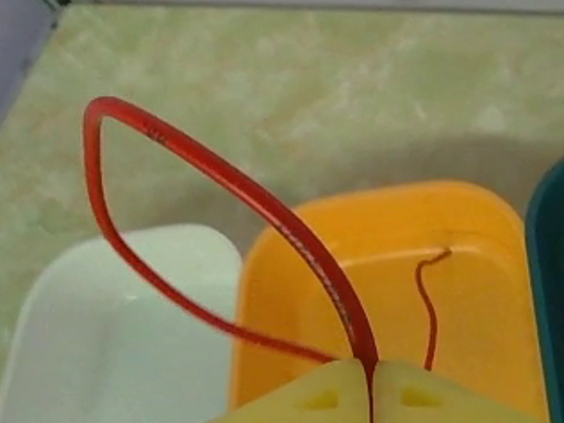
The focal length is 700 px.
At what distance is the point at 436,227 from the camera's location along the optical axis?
1.328 ft

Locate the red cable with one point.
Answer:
(250, 197)

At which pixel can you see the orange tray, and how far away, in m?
(488, 268), 0.402 m

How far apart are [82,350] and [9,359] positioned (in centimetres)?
5.2

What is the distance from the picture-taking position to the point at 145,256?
1.552ft

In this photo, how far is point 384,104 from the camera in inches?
19.22

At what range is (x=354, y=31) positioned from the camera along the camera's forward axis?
527mm

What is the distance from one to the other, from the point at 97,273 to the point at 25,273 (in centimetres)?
11.8

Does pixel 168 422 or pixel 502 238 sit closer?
pixel 502 238

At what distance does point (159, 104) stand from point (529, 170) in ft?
1.028

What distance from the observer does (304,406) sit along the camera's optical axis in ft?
0.269

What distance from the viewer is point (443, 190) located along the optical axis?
1.214 feet

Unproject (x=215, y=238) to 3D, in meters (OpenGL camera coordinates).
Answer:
(-0.039, -0.015, -0.432)

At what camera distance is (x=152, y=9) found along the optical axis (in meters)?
0.647

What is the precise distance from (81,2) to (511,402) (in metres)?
0.557

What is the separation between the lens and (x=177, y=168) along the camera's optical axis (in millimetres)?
551

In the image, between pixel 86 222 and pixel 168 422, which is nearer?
pixel 168 422

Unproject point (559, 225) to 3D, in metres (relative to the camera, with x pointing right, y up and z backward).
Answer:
(0.149, -0.008, -0.363)

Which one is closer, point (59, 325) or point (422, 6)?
point (59, 325)
